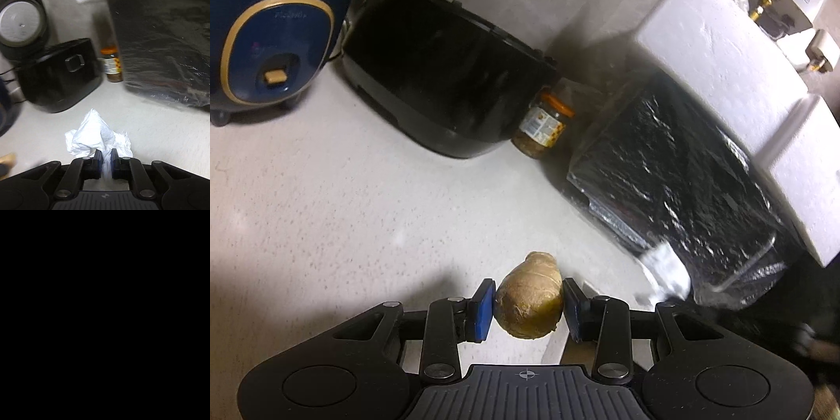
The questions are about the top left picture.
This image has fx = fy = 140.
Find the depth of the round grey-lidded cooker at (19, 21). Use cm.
44.2 centimeters
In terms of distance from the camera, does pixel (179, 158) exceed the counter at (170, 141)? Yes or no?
no
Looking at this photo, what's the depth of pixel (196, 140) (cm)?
22.8 centimeters
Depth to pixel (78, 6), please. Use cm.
47.6 centimeters
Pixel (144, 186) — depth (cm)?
5.8 centimeters
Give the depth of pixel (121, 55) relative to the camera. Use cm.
33.9 centimeters
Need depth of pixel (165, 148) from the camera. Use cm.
23.6 centimeters
